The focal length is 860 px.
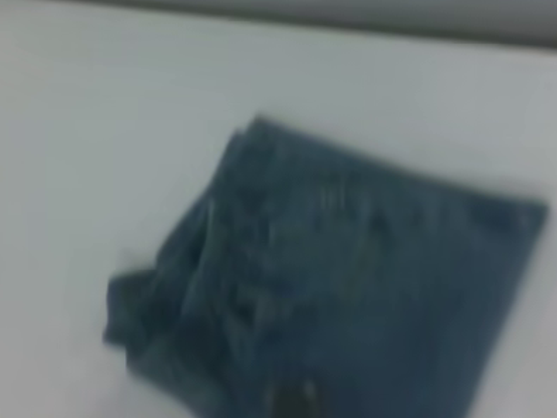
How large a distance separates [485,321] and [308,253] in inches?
5.25

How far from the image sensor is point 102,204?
73.7cm

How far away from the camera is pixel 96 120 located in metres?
0.77

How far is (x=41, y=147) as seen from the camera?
2.578 feet

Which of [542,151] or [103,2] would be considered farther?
[103,2]

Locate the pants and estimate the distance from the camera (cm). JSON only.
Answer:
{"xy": [340, 300], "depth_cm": 61.0}

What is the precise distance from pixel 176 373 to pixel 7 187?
10.56 inches

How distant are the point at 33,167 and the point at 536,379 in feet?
1.55

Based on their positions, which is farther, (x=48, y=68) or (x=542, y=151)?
(x=48, y=68)

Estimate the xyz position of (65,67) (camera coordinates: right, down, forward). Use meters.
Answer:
(-0.203, -0.135, 0.807)

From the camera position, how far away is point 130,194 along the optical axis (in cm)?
72.8

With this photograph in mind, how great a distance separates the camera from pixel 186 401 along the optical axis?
636 mm

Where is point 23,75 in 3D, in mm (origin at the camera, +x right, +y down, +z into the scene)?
(-249, -130, 826)

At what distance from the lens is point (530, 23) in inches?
26.74

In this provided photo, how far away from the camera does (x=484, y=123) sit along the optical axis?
24.72 inches

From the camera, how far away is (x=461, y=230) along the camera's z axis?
59.1 centimetres

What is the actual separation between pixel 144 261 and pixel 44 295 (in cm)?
10.0
